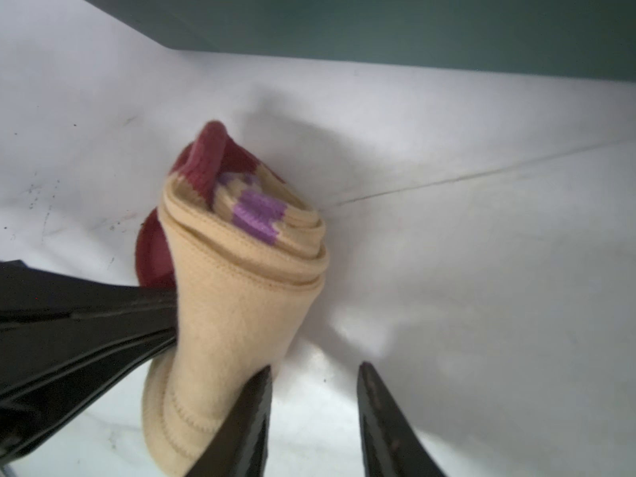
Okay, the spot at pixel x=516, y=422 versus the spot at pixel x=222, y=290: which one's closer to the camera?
The spot at pixel x=222, y=290.
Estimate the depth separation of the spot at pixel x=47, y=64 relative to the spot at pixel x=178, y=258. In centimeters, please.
About 9.9cm.
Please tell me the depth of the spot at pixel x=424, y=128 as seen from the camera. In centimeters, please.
About 9.4cm.
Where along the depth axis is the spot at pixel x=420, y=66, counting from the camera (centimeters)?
About 9.1cm.
